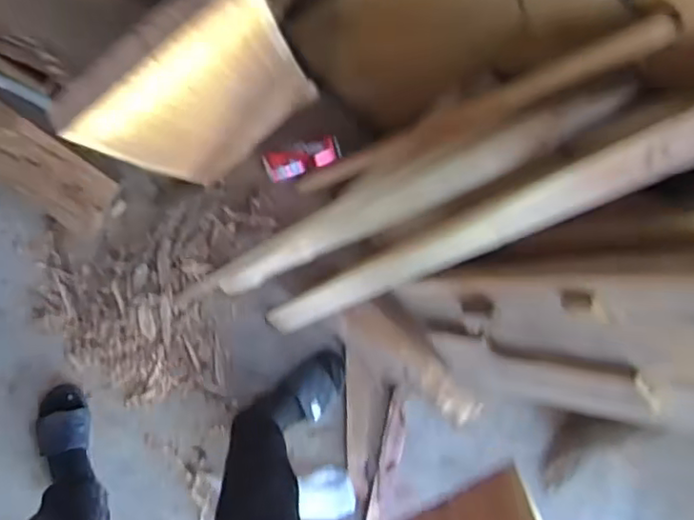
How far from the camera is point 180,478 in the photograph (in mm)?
1297

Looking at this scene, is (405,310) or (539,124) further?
(405,310)

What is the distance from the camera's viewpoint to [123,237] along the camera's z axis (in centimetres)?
121.5

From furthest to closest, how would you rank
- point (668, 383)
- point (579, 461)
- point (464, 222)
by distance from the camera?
point (579, 461) > point (464, 222) > point (668, 383)

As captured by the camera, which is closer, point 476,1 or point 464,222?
point 476,1

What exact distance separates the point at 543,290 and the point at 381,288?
33.7 cm

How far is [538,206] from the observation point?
0.869 m

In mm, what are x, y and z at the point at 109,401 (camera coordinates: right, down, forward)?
(-491, 290, 1255)

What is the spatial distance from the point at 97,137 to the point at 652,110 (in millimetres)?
651

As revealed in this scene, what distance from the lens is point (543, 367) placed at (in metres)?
1.067

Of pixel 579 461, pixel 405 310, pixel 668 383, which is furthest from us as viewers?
pixel 579 461

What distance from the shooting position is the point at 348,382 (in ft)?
4.251

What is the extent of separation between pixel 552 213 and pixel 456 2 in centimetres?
30.5

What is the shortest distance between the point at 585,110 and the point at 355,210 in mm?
417

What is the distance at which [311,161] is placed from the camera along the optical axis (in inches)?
47.33

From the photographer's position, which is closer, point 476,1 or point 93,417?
point 476,1

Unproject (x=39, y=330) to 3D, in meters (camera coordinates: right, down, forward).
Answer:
(-0.625, 0.142, 1.217)

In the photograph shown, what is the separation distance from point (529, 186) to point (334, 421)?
0.668 metres

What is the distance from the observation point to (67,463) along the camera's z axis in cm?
120.5

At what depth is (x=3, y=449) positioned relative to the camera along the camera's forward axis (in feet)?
3.977

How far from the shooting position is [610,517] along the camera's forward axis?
4.626 ft

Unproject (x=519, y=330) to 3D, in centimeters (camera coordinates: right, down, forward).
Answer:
(26.4, 10.8, 101.5)

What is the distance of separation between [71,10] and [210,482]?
952 mm
